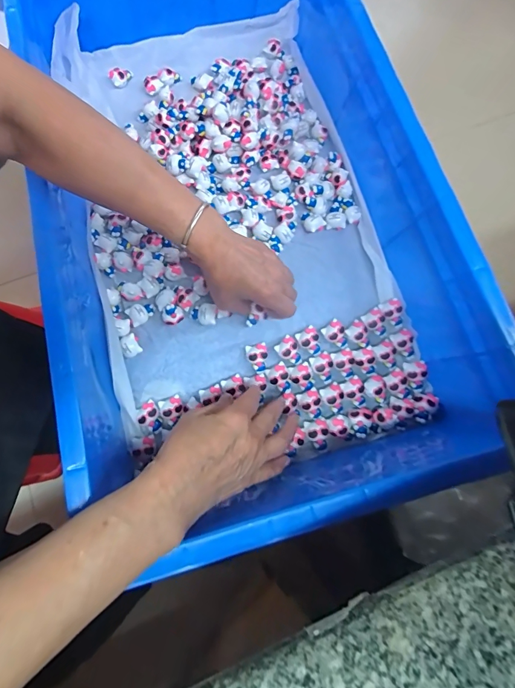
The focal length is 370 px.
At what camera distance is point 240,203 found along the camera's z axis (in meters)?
0.474

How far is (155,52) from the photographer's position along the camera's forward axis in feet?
1.601

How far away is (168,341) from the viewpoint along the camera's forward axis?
1.475 ft

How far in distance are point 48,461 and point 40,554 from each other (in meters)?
0.695

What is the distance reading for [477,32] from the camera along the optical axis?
4.742 ft

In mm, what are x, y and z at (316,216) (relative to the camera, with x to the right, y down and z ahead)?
(74, -174, 483)

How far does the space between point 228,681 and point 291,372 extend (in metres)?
0.289

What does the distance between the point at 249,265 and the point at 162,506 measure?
0.730ft

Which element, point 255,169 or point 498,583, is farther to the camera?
point 255,169

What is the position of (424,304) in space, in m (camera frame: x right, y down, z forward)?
(0.189, -0.054, 0.458)

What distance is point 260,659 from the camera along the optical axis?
0.680 feet

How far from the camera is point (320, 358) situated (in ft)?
1.507

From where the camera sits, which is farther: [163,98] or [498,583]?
[163,98]

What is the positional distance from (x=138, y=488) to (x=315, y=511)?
0.445 feet

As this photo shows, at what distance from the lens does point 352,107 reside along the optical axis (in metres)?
0.482

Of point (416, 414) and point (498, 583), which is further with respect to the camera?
point (416, 414)

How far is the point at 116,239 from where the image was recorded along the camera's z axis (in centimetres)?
44.7

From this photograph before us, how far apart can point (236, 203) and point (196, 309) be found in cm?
15.4

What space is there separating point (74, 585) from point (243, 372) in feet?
0.867

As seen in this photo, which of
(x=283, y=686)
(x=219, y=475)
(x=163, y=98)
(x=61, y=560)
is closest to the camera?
(x=283, y=686)

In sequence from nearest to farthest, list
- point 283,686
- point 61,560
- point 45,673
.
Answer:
point 283,686 < point 61,560 < point 45,673

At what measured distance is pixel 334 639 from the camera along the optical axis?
0.682 ft

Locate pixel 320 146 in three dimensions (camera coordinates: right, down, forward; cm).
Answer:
(8.7, -28.7, 50.5)
